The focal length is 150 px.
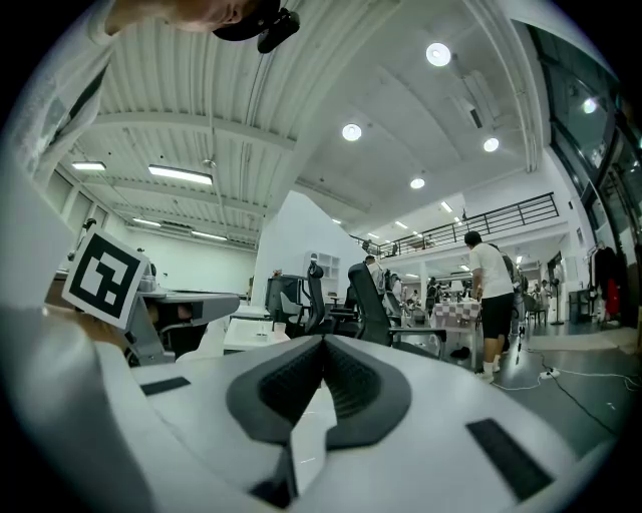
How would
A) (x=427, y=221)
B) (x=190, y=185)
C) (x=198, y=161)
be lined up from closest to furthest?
(x=198, y=161), (x=190, y=185), (x=427, y=221)

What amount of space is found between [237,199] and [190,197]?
3.626 ft

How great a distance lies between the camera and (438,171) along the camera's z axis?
501.8 centimetres

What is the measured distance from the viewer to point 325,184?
691.4cm

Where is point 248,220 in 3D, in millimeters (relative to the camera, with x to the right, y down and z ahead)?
(-2120, -1064, 3970)

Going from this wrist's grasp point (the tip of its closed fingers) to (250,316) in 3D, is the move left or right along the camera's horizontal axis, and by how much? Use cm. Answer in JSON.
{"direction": "left", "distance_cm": 86.2}

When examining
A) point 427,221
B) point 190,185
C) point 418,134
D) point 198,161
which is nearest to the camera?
point 198,161

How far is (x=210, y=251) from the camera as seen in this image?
4.348 m

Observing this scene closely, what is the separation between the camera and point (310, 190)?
7.144 meters

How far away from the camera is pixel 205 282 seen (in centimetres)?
413.9

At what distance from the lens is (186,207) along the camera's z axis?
326.9 centimetres

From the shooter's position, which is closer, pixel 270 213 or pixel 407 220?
pixel 270 213

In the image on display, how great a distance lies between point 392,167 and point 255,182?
217.54 inches

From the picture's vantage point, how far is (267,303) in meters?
2.539

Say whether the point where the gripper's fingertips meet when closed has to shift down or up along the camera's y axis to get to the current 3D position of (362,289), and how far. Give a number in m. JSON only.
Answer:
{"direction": "down", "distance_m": 0.142}

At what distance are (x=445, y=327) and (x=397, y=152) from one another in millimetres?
5910

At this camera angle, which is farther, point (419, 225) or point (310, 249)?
point (419, 225)

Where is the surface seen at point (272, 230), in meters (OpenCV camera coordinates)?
(-1.026, -0.555, 2.944)

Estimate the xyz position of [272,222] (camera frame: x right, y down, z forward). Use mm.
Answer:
(-1037, -726, 2962)

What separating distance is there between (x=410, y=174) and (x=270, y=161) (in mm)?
6139

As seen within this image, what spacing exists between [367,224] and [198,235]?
308.92 inches

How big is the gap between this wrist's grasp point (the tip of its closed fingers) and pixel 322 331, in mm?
1519

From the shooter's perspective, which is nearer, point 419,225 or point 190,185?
point 190,185

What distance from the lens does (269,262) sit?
111.14 inches

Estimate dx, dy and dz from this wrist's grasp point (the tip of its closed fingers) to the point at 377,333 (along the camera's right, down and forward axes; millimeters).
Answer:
(323, 381, 693)

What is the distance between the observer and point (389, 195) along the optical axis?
7.138 m

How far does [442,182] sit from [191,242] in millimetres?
9796
